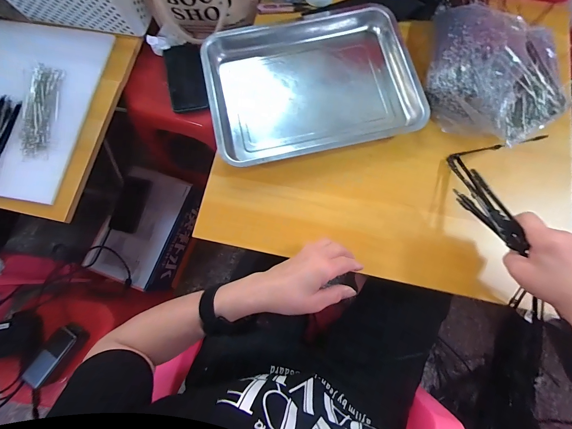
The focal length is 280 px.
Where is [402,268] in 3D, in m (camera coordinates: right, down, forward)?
(0.181, 0.084, 0.435)

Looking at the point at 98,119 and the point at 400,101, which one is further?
the point at 98,119

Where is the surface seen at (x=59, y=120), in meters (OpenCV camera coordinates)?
(-0.428, -0.177, 0.531)

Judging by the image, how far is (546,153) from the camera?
1.503ft

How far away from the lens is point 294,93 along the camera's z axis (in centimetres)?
51.0

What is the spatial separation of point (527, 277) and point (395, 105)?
0.32m

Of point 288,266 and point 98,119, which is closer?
point 288,266

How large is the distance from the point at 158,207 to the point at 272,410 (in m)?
0.68

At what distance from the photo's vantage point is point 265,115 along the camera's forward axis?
49.8 centimetres

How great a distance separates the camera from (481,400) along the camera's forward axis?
83.7 cm

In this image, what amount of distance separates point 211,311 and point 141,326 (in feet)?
0.33

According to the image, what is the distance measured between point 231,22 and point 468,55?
432 mm

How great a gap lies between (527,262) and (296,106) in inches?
16.04

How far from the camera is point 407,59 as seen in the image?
0.48m

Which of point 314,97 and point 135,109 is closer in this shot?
point 314,97

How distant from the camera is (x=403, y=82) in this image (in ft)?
1.59

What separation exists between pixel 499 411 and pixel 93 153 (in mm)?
1247

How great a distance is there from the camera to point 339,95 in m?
0.50

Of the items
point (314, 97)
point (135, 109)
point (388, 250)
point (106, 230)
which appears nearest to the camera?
point (388, 250)

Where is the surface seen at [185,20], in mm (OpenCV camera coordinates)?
(-203, -393, 567)

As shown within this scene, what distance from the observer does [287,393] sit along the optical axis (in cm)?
34.4

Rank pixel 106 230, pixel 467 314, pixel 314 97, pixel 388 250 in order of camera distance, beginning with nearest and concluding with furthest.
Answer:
pixel 388 250 → pixel 314 97 → pixel 106 230 → pixel 467 314

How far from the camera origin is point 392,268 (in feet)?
1.44
